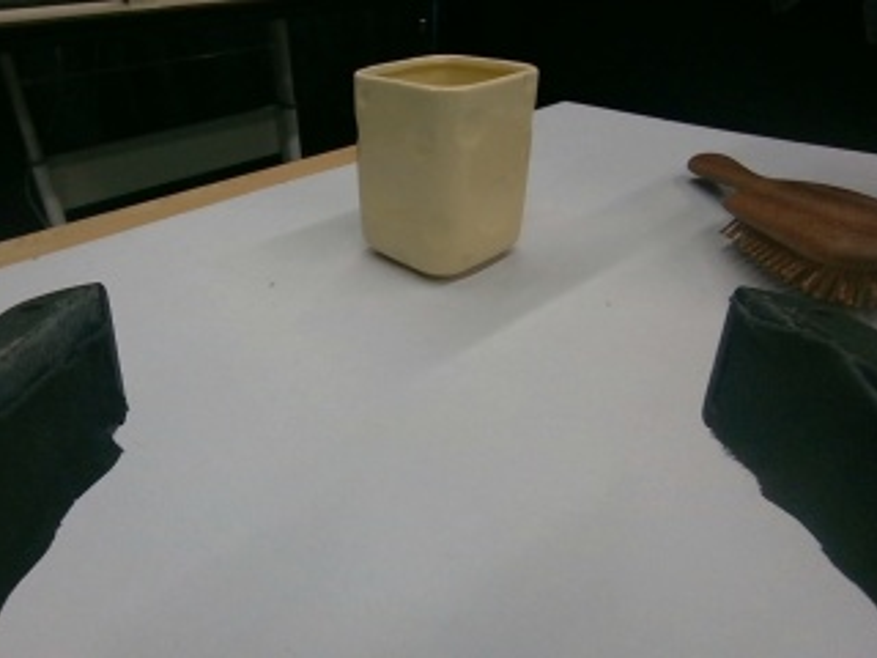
(1) Which side of the brown wooden hairbrush is the cup on, right or left?
Solution: left
(2) If the image is cropped to the columns between its left edge and the cup's center, is the brown wooden hairbrush's center inside the crop?
Solution: no
